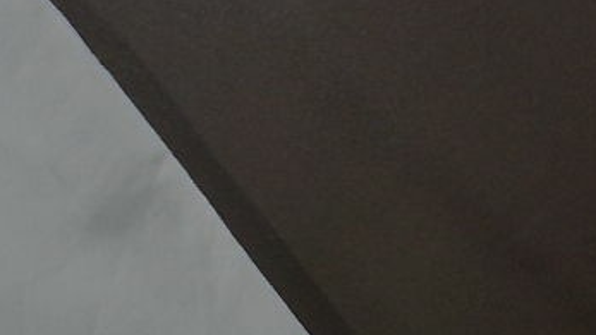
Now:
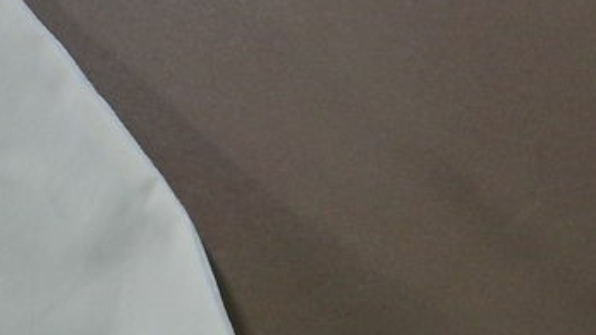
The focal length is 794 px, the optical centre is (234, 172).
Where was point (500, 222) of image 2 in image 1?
[508, 231]
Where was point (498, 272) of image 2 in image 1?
[504, 281]
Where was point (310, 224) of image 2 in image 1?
[314, 224]
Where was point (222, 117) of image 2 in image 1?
[231, 113]
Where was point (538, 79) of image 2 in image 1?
[552, 89]
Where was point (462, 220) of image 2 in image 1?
[470, 227]
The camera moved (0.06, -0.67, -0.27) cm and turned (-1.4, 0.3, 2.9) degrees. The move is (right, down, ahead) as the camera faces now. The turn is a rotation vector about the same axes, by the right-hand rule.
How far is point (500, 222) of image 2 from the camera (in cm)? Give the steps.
Same point in image 1: (508, 231)
Lens distortion: small
With the camera's turn undone = (508, 231) rotated by (1.4, -0.3, -2.9) degrees = (505, 198)
Disparity in y = 198 − 222 = -24 px
Pixels from centre = 198 − 172 = 26 px
Depth = (focal length × move down − pixels from centre × move ahead) / disparity = (794 × (-0.67) − 26 × (-0.27)) / (-24) = (-531.98 − (-7.02)) / (-24) = -524.96 / (-24) = 21.9 cm
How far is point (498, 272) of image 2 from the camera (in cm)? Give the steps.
Same point in image 1: (504, 281)
Lens distortion: small
With the camera's turn undone = (504, 281) rotated by (1.4, -0.3, -2.9) degrees = (503, 248)
Disparity in y = 248 − 272 = -24 px
Pixels from centre = 248 − 172 = 76 px
Depth = (focal length × move down − pixels from centre × move ahead) / disparity = (794 × (-0.67) − 76 × (-0.27)) / (-24) = (-531.98 − (-20.52)) / (-24) = -511.46 / (-24) = 21.3 cm
